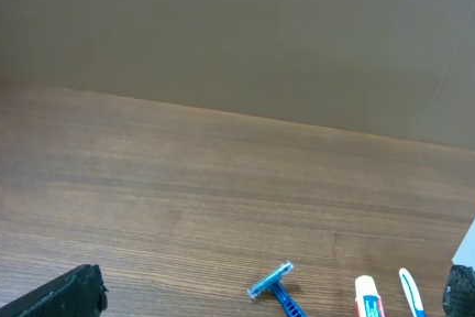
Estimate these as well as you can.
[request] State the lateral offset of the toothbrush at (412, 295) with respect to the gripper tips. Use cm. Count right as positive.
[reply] +12.0
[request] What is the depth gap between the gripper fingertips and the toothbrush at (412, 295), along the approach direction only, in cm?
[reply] 15.5
